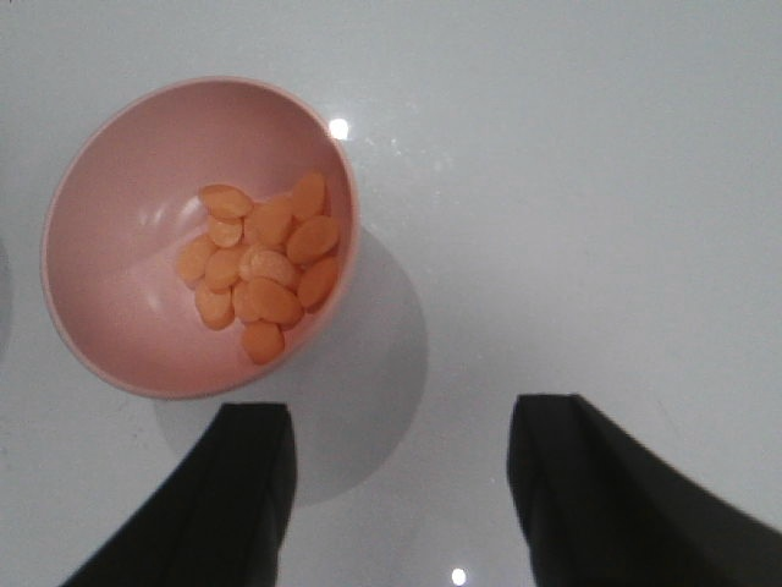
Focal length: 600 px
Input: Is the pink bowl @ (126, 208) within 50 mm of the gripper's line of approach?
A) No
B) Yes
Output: A
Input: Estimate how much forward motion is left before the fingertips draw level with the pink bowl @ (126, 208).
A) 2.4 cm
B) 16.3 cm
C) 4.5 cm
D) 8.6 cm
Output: B
